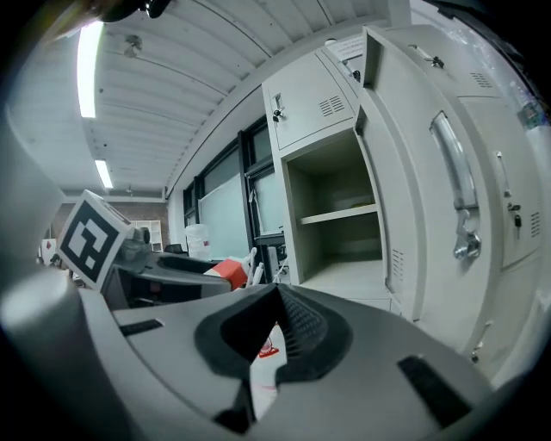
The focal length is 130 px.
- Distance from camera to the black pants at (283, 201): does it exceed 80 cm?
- not in view
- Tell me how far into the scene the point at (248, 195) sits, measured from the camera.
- 156.7 cm
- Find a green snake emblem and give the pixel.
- green snake emblem not visible
